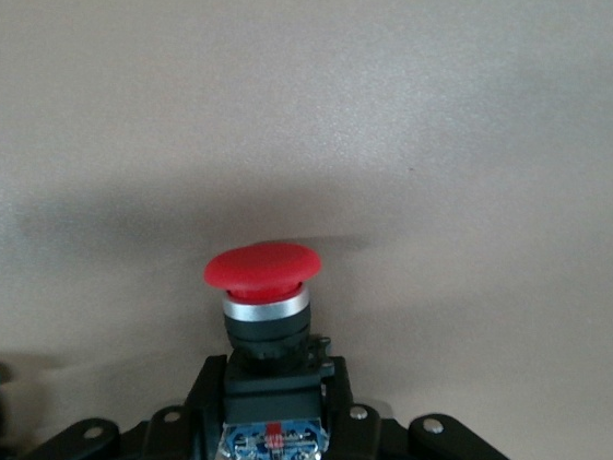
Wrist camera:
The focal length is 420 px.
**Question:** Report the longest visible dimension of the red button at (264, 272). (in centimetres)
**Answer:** 3.8 centimeters

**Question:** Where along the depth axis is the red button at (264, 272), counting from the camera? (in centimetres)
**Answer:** 13.6 centimeters

